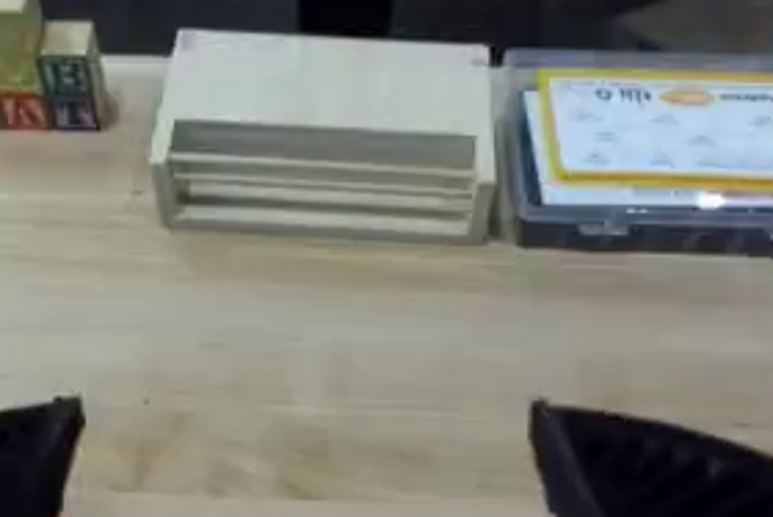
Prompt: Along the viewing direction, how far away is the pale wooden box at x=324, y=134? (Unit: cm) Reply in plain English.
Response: The range from the camera to the pale wooden box at x=324, y=134 is 55.6 cm.

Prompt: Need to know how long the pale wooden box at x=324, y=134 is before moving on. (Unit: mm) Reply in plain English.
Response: In real life, the pale wooden box at x=324, y=134 is about 183 mm long.

